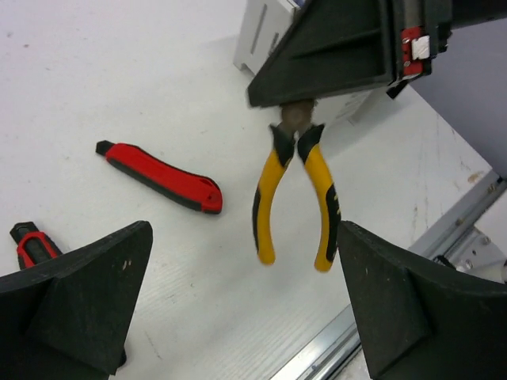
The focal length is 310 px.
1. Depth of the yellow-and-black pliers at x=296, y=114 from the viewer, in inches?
It's about 7.2 in away.
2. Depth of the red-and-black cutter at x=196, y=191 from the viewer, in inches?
It's about 13.2 in away.
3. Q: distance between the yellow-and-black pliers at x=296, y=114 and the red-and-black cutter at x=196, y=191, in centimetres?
Approximately 18.2 cm.
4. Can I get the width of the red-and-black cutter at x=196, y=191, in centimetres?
Looks like 3.1 cm.
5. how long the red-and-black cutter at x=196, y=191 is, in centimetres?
Looks like 15.6 cm.
